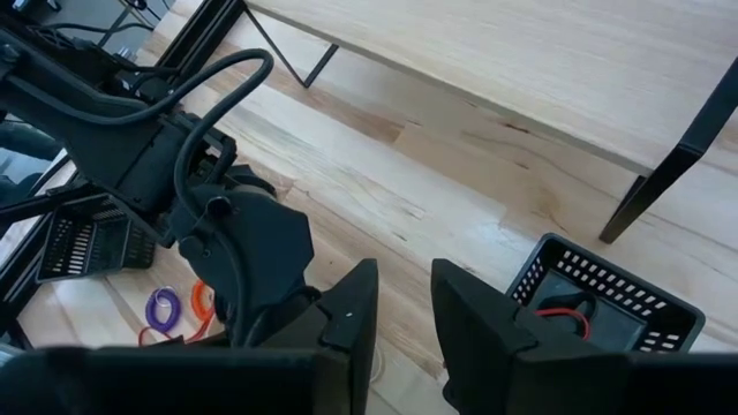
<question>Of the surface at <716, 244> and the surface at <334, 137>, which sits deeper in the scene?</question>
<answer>The surface at <334, 137>.</answer>
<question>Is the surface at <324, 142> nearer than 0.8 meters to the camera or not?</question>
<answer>Yes.</answer>
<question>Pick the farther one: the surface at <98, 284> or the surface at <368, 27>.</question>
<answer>The surface at <98, 284>.</answer>
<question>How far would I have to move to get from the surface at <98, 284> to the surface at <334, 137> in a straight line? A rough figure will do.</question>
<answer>0.40 meters.</answer>
